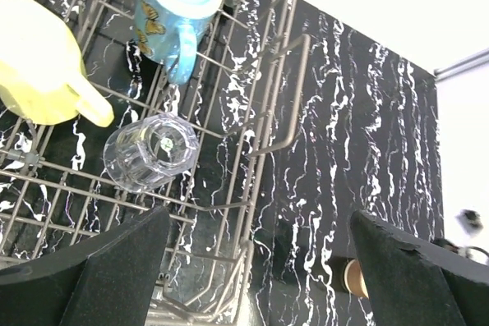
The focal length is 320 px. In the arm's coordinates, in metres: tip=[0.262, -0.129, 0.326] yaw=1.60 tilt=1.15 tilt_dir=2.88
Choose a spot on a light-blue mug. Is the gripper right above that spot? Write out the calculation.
Light-blue mug: pixel (176, 6)
Spot straight below the gripper: (129, 229)
Gap right in the picture ≈ -0.003 m
Gap up in the picture ≈ 0.223 m
Picture right, in the arm's axes = (cos(yaw), sin(yaw)) = (cos(1.60), sin(1.60)) = (-0.029, 1.000)
Picture up, in the arm's axes = (-sin(yaw), cos(yaw)) = (-1.000, -0.029)
Move = gap right · picture right + gap up · picture up = -0.003 · (-0.029, 1.000) + 0.223 · (-1.000, -0.029) = (-0.223, -0.009) m
New position = tip + move = (0.262, -0.129) + (-0.223, -0.009) = (0.039, -0.138) m
Distance to move = √((-0.223)² + (-0.009)²) = 0.223 m
Lined up (within 0.02 m)? 0.223 ≥ 0.02, so no
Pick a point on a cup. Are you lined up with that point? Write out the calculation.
Cup: pixel (152, 149)
Spot straight below the gripper: (129, 229)
Gap right in the picture ≈ -0.009 m (measured in the arm's xy plane; from this camera angle, the point appears right of the landing spot)
Gap up in the picture ≈ 0.075 m
Picture right, in the arm's axes = (cos(yaw), sin(yaw)) = (cos(1.60), sin(1.60)) = (-0.029, 1.000)
Picture up, in the arm's axes = (-sin(yaw), cos(yaw)) = (-1.000, -0.029)
Move = gap right · picture right + gap up · picture up = -0.009 · (-0.029, 1.000) + 0.075 · (-1.000, -0.029) = (-0.075, -0.011) m
New position = tip + move = (0.262, -0.129) + (-0.075, -0.011) = (0.187, -0.140) m
Distance to move = √((-0.075)² + (-0.011)²) = 0.076 m
Lined up (within 0.02 m)? 0.076 ≥ 0.02, so no
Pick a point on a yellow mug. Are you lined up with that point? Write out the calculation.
Yellow mug: pixel (46, 89)
Spot straight below the gripper: (129, 229)
Gap right in the picture ≈ -0.103 m
Gap up in the picture ≈ 0.115 m
Picture right, in the arm's axes = (cos(yaw), sin(yaw)) = (cos(1.60), sin(1.60)) = (-0.029, 1.000)
Picture up, in the arm's axes = (-sin(yaw), cos(yaw)) = (-1.000, -0.029)
Move = gap right · picture right + gap up · picture up = -0.103 · (-0.029, 1.000) + 0.115 · (-1.000, -0.029) = (-0.112, -0.106) m
New position = tip + move = (0.262, -0.129) + (-0.112, -0.106) = (0.150, -0.235) m
Distance to move = √((-0.112)² + (-0.106)²) = 0.154 m
Lined up (within 0.02 m)? 0.154 ≥ 0.02, so no
